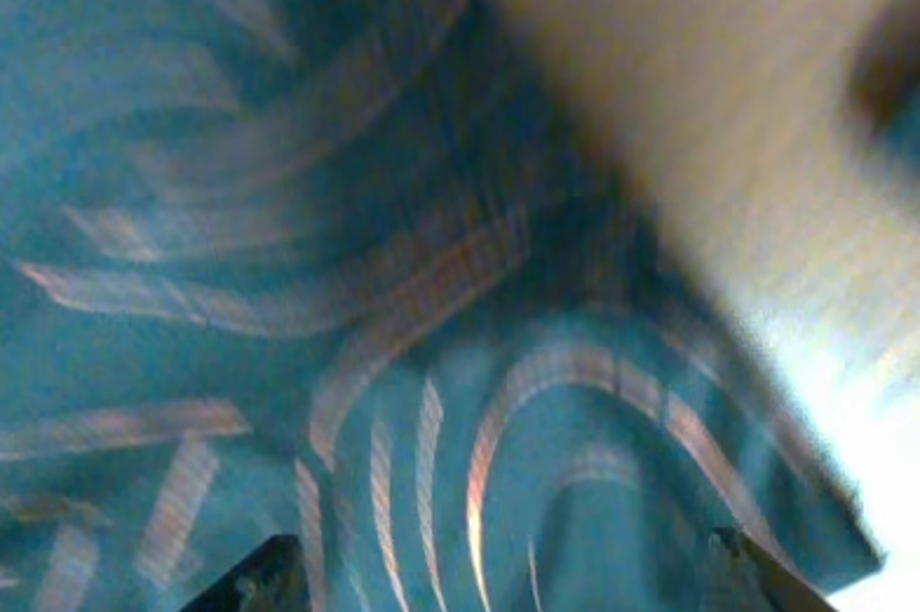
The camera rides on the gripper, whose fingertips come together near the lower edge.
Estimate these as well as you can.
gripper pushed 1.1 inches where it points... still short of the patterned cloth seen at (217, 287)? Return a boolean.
true
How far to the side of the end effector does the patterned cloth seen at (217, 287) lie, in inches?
left 2.0 inches
